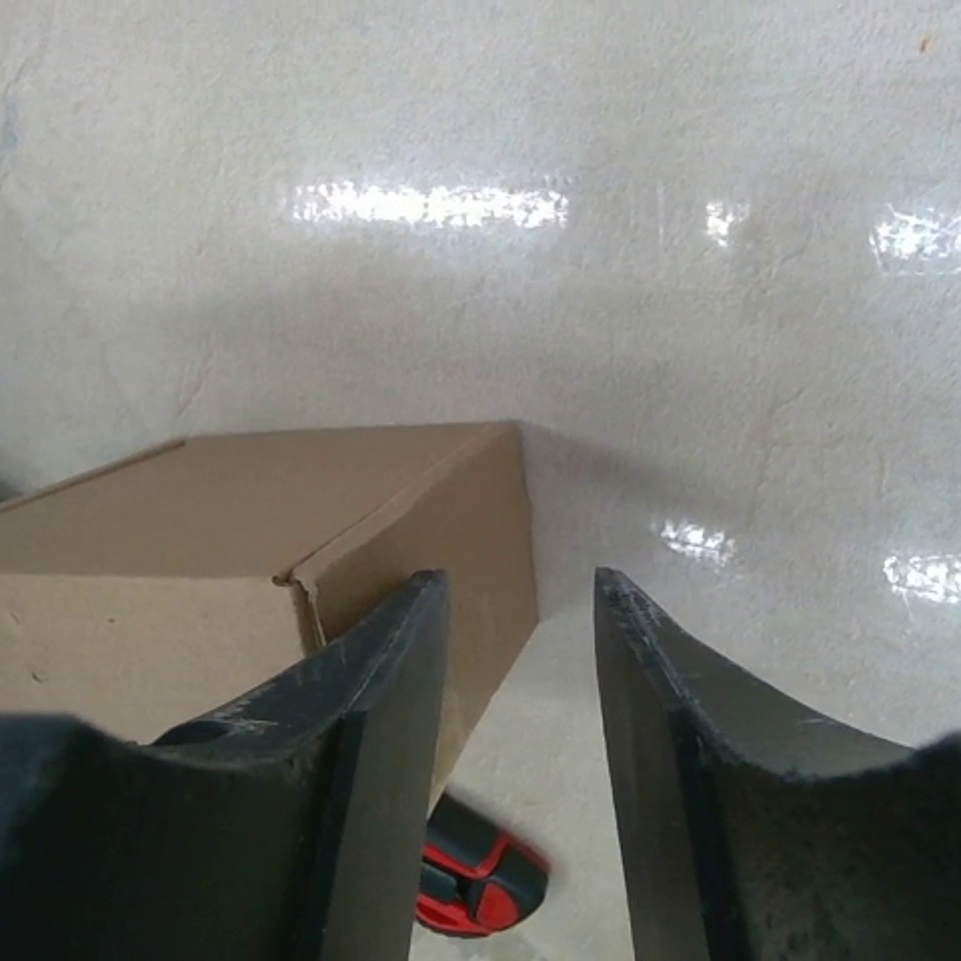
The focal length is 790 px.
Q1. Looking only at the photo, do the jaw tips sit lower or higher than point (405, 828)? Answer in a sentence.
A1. In the photo, the jaw tips appear higher than point (405, 828).

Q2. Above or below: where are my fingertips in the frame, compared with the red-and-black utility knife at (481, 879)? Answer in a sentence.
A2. The fingertips appear above the red-and-black utility knife at (481, 879) in the frame.

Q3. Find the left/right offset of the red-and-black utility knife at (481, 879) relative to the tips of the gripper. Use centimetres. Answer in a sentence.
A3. The sideways correction needed to align the end effector with the red-and-black utility knife at (481, 879) is 1.1 centimetres left.

